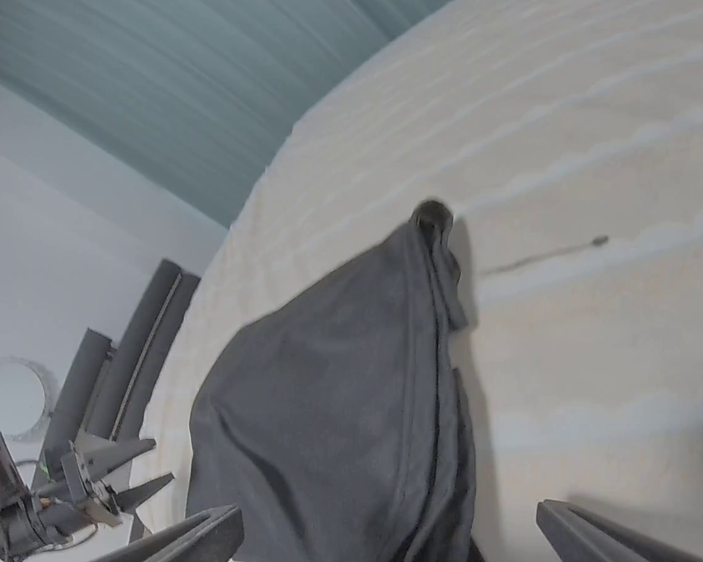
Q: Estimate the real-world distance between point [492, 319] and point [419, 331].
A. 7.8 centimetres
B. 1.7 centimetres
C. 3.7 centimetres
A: C
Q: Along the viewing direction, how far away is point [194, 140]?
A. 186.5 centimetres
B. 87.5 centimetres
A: A
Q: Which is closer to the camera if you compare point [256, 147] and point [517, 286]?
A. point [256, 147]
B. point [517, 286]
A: B
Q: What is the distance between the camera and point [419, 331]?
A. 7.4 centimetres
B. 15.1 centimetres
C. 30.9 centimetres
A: B
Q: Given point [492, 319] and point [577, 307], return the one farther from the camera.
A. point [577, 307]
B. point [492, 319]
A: B
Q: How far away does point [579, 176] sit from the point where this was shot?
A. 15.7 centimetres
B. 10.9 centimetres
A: A
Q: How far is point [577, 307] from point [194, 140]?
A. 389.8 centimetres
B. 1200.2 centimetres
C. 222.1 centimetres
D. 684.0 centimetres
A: C
